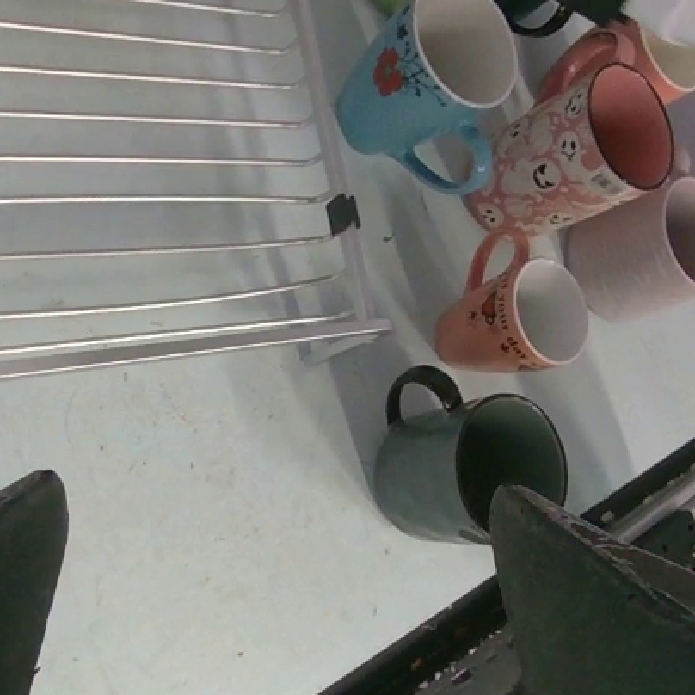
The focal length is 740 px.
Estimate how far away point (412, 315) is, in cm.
52.5
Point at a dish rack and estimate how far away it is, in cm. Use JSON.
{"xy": [23, 190], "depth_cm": 40.4}
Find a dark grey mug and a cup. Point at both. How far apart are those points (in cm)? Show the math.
Dark grey mug: pixel (453, 480), depth ≈ 41.4 cm
Cup: pixel (458, 55), depth ≈ 47.9 cm
Offset across the image ≈ 27.1 cm
Depth offset = 47.9 - 41.4 = 6.5 cm
Distance = √(offset across the image² + depth offset²) = √(27.1² + 6.5²) = 27.9 cm
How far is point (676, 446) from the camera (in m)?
0.655
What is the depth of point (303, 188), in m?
0.494
